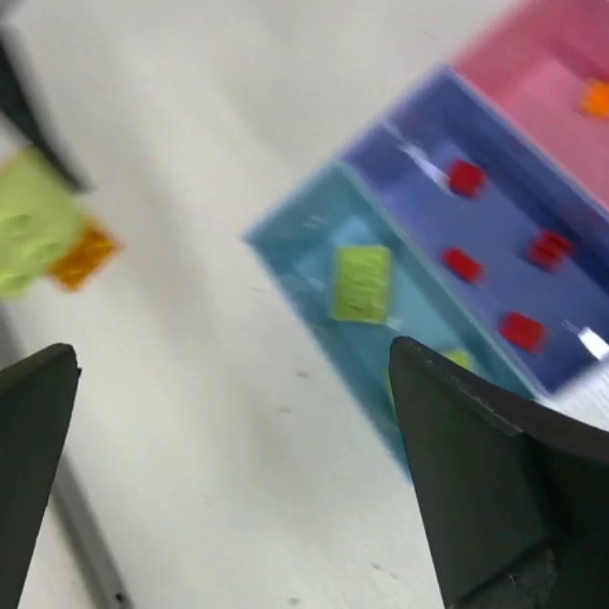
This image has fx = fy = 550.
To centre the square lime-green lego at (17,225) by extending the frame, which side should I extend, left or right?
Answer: left
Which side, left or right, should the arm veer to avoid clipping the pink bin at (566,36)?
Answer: left
